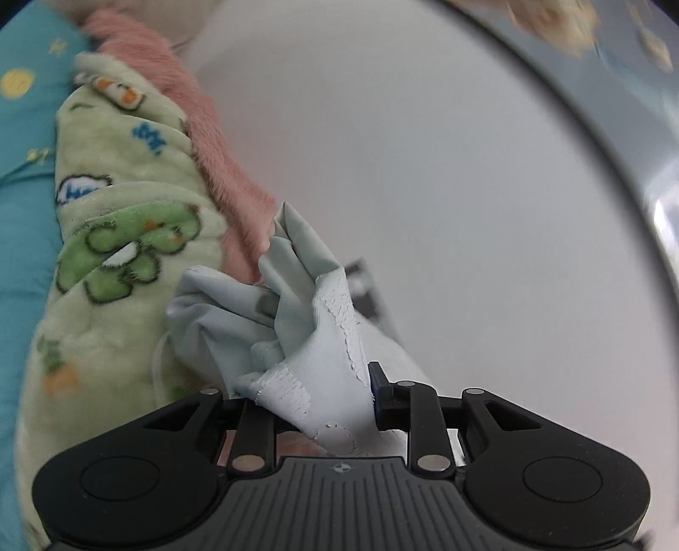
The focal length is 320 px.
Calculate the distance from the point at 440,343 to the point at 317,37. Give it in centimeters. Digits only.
79.0
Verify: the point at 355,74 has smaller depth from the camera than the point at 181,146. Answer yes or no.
no
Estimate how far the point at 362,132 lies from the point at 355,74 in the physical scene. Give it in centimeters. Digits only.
17.1
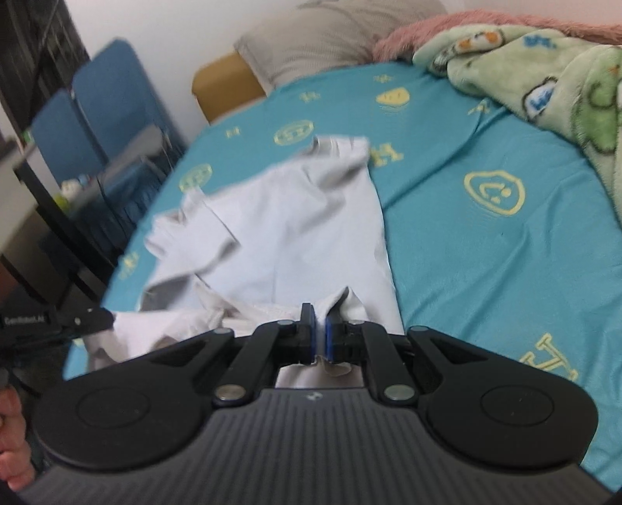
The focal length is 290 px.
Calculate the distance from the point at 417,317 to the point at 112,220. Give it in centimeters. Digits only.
101.7
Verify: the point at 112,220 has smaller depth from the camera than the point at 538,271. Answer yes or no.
no
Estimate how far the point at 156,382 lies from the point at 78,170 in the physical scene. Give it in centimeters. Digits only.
150.4
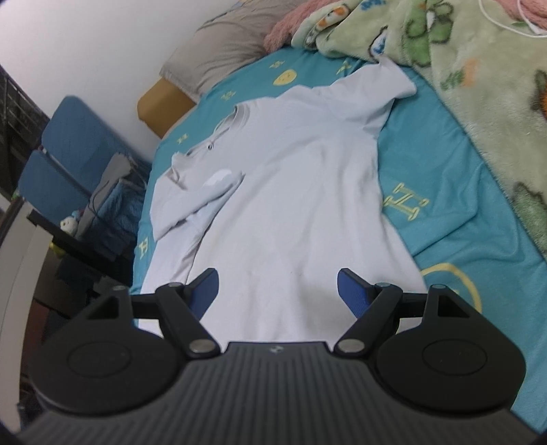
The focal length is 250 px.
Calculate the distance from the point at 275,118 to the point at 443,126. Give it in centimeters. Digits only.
30.5
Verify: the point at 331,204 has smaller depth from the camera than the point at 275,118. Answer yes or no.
yes
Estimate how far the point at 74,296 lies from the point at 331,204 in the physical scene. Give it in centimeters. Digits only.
161.9
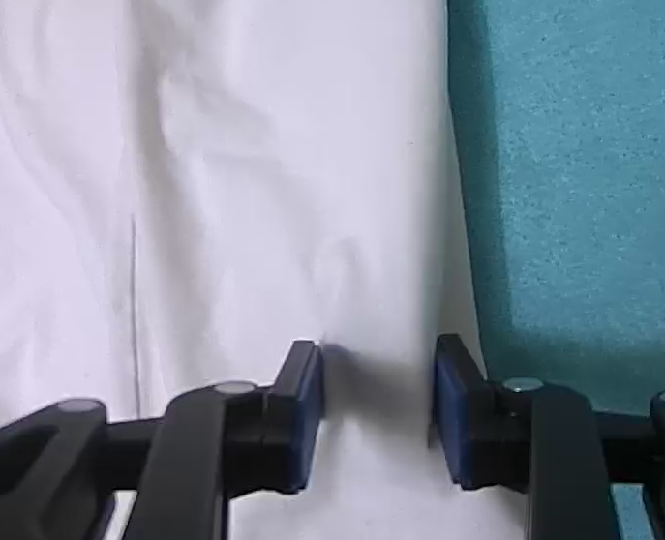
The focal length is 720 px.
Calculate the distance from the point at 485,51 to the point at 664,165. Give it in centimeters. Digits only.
5.8
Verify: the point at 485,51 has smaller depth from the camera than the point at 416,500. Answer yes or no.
no
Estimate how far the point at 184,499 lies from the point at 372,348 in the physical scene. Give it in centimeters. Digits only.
8.0
